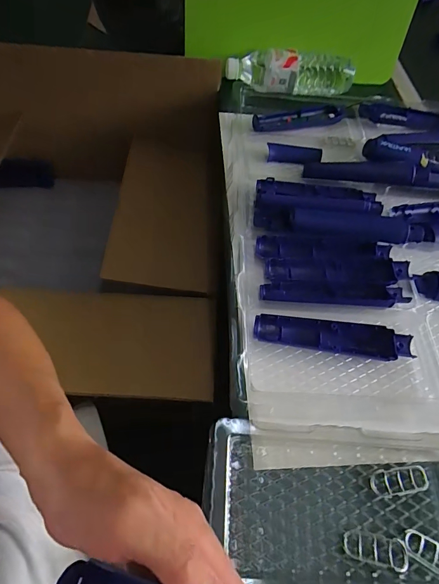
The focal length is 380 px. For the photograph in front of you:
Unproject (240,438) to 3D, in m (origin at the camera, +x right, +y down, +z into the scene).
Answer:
(0.019, 0.135, 0.350)

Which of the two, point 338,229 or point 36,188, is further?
point 36,188

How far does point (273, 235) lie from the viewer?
0.485 meters

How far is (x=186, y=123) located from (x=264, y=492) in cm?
65.7

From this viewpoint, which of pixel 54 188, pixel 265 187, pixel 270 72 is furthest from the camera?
pixel 54 188

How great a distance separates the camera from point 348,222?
1.617ft

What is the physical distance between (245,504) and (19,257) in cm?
59.9

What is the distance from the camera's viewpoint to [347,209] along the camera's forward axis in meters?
0.505

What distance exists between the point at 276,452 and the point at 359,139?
0.539 meters

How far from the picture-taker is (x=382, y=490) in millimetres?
341

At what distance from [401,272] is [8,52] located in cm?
75.1

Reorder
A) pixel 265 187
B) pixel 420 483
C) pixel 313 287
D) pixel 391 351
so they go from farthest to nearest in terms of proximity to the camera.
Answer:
pixel 265 187
pixel 313 287
pixel 391 351
pixel 420 483

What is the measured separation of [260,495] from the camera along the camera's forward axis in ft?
1.094

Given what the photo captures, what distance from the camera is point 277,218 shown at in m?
0.491

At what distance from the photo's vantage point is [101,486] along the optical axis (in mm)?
206

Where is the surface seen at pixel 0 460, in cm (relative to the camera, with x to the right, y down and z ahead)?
(-18.8, 14.5, 32.6)

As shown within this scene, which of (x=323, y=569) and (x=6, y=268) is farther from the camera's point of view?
(x=6, y=268)

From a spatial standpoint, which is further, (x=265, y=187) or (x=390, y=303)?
(x=265, y=187)

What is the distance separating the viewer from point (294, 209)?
0.491m

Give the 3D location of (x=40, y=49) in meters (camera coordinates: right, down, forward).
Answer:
(-0.308, -0.418, 0.653)

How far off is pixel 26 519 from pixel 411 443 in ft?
1.098

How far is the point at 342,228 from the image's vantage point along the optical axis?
0.488 m

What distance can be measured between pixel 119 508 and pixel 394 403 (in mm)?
291
